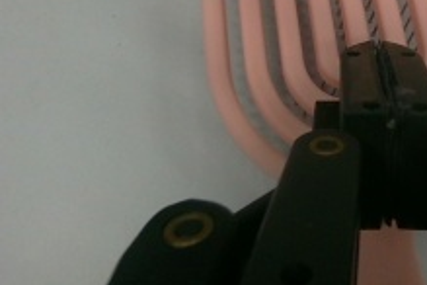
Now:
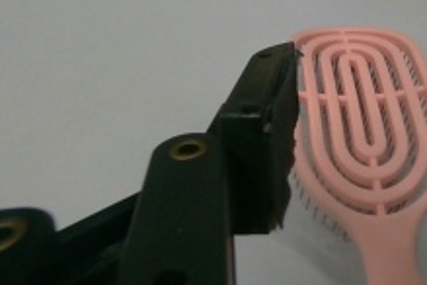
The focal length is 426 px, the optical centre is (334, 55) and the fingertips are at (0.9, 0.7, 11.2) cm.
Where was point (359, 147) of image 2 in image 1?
[325, 62]
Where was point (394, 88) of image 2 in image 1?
out of view
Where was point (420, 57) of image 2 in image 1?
out of view
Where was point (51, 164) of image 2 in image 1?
out of view
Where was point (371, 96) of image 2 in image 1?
out of view
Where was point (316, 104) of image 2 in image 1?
out of view
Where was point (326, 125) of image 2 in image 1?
[272, 30]
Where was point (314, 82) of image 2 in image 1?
out of view
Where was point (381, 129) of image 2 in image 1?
[362, 30]
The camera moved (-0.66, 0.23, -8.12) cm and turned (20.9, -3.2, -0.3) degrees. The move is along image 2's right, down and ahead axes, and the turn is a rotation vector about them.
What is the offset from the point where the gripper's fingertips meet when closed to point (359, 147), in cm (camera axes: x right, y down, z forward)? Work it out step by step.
Match in image 1: (325, 62)
Lens distortion: small
Corrected for the turn = (325, 62) rotated by (-20.9, 3.2, 0.3) degrees = (349, 226)
Parallax in y = 226 - 147 = 79 px
Pixels from centre = 226 - 55 = 171 px
Depth = (focal length * move down - pixels from centre * move ahead) / parallax = (426 * 0.23 - 171 * (-8.12)) / 79 = (97.98 - (-1388.52)) / 79 = 1486.5 / 79 = 18.8 cm
Right of the camera = (x - centre x) * depth / focal length = (359 - 334) * 18.8 / 426 = 1.1 cm
Down from the camera = (y - centre y) * depth / focal length = (147 - 55) * 18.8 / 426 = 4.1 cm
From the fingertips = (right, down, depth) - fingertips = (1.1, 4.1, 18.8) - (0.9, 0.7, 11.2) = (0.2, 3.4, 7.6) cm
If I closed now, would that point be between the fingertips? no
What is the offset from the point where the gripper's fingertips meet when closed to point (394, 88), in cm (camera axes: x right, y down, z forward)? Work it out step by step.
Match in image 1: out of view, so can't triangulate
Depth ~ 21.2 cm
Right of the camera = (x - centre x) * depth / focal length = (394 - 334) * 21.2 / 426 = 3.0 cm
Down from the camera = (y - centre y) * depth / focal length = (88 - 55) * 21.2 / 426 = 1.6 cm
From the fingertips = (right, down, depth) - fingertips = (3.0, 1.6, 21.2) - (0.9, 0.7, 11.2) = (2.1, 0.9, 10.0) cm
If I closed now, would that point be between the fingertips? no
